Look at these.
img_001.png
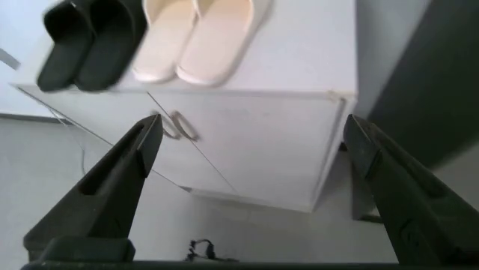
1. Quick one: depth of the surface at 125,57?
I'd say 44 centimetres.
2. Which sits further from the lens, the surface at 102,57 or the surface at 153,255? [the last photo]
That's the surface at 153,255.
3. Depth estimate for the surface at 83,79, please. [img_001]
Around 44 centimetres.
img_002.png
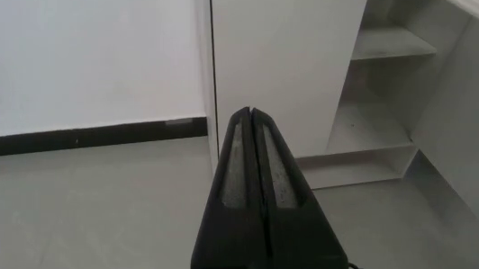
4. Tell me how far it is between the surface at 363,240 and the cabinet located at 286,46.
I get 43 centimetres.
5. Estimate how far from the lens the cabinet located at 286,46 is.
I'd say 42 centimetres.
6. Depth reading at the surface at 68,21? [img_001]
Depth: 50 centimetres.
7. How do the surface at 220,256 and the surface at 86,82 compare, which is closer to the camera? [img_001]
The nearer one is the surface at 86,82.
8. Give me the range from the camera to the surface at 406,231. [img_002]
Estimated at 62 centimetres.
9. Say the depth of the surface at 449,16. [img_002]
Its depth is about 52 centimetres.
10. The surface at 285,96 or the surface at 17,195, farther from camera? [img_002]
The farther one is the surface at 17,195.
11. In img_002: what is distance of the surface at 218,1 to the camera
It's about 36 centimetres away.
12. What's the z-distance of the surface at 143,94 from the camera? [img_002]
Its depth is about 68 centimetres.
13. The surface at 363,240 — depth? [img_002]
60 centimetres from the camera.
